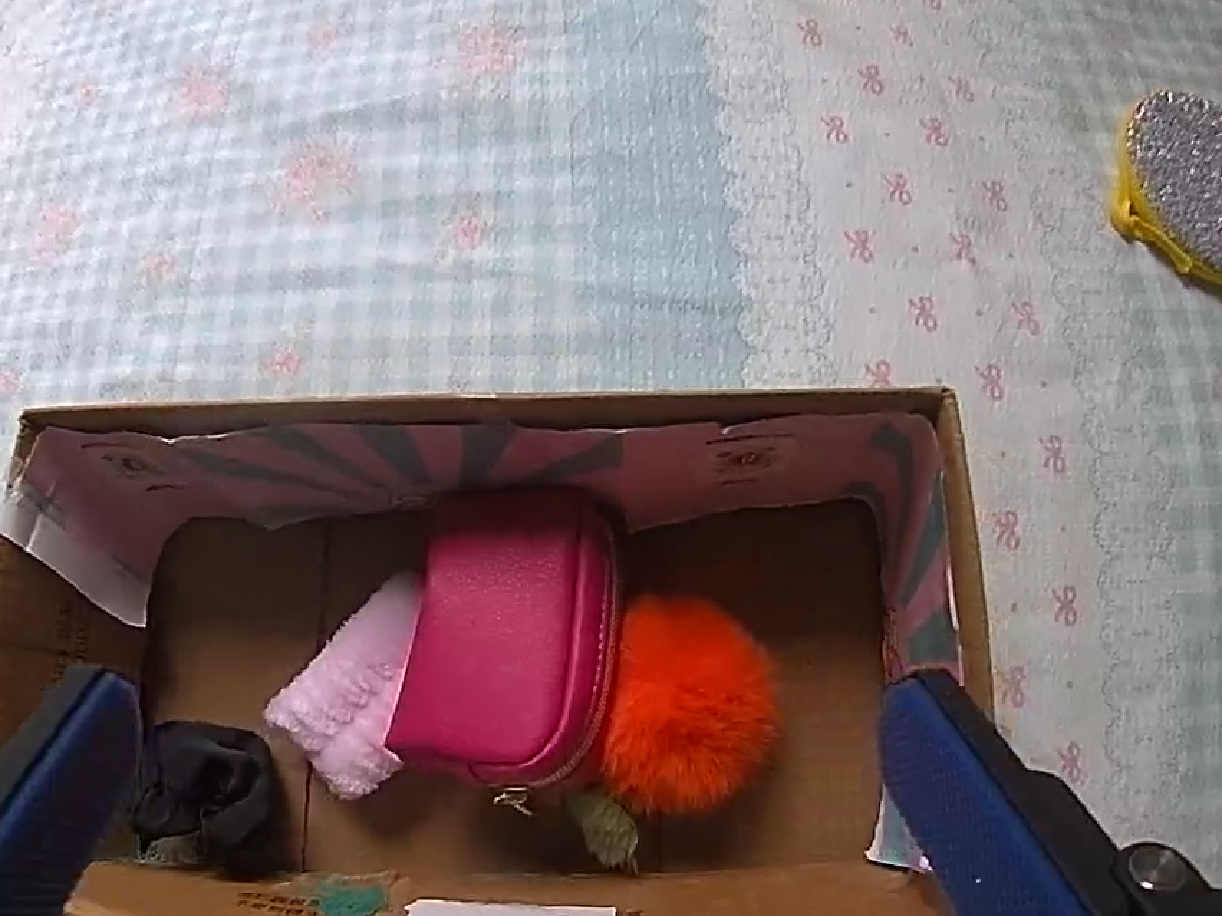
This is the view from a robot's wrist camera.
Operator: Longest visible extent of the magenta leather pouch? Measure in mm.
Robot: Roughly 97 mm.
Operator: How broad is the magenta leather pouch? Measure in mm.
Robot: Roughly 63 mm.
